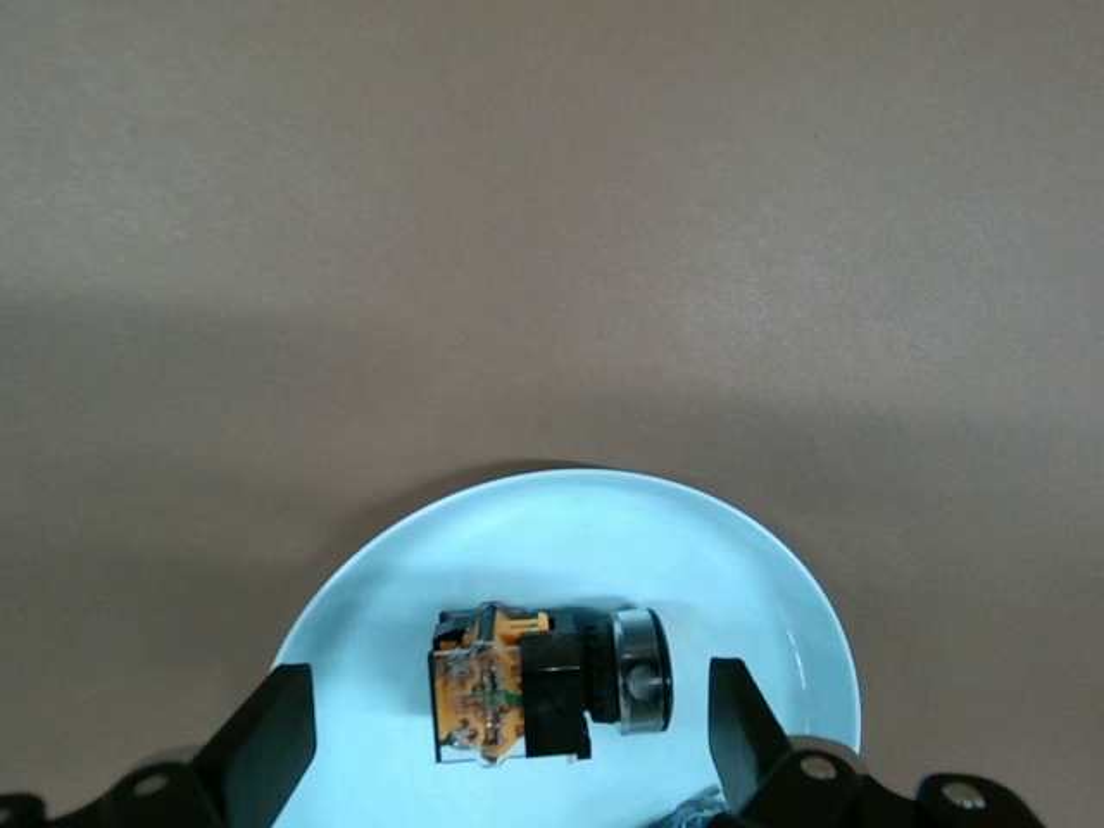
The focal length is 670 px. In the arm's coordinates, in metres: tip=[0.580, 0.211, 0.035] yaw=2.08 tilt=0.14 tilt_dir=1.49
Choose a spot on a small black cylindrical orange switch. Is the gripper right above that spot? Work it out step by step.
Small black cylindrical orange switch: pixel (540, 682)
Spot straight below the gripper: (511, 630)
Gap right in the picture ≈ 0.007 m
Gap up in the picture ≈ -0.011 m
Picture right, in the arm's axes = (cos(yaw), sin(yaw)) = (cos(2.08), sin(2.08)) = (-0.487, 0.873)
Picture up, in the arm's axes = (-sin(yaw), cos(yaw)) = (-0.873, -0.487)
Move = gap right × picture right + gap up × picture up = 0.007 × (-0.487, 0.873) + (-0.011) × (-0.873, -0.487) = (0.006, 0.011) m
Goal = tip + move = (0.580, 0.211) + (0.006, 0.011) = (0.586, 0.222) m
Distance to move = √(0.006² + 0.011²) = 0.013 m
Lined up (within 0.02 m)? 0.013 < 0.02, so yes
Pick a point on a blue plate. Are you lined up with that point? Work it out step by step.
Blue plate: pixel (759, 570)
Spot straight below the gripper: (511, 630)
Gap right in the picture ≈ 0.077 m
Gap up in the picture ≈ 0.009 m
Picture right, in the arm's axes = (cos(yaw), sin(yaw)) = (cos(2.08), sin(2.08)) = (-0.487, 0.873)
Picture up, in the arm's axes = (-sin(yaw), cos(yaw)) = (-0.873, -0.487)
Move = gap right × picture right + gap up × picture up = 0.077 × (-0.487, 0.873) + 0.009 × (-0.873, -0.487) = (-0.045, 0.063) m
Goal = tip + move = (0.580, 0.211) + (-0.045, 0.063) = (0.535, 0.274) m
Distance to move = √((-0.045)² + 0.063²) = 0.077 m
Lined up (within 0.02 m)? 0.077 ≥ 0.02, so no
